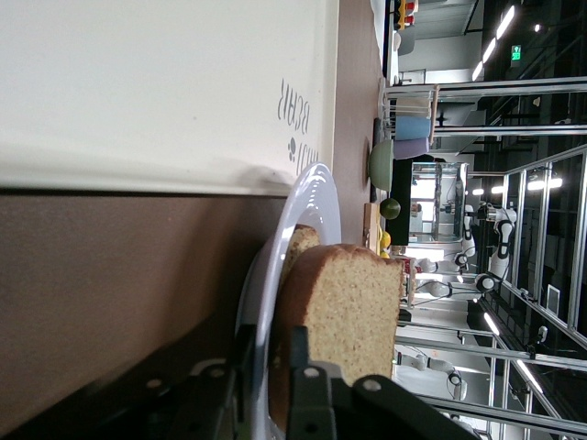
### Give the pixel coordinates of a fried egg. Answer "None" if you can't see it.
None

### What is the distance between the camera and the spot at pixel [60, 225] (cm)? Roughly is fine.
9 cm.

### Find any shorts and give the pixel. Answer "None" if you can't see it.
None

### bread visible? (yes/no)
Yes.

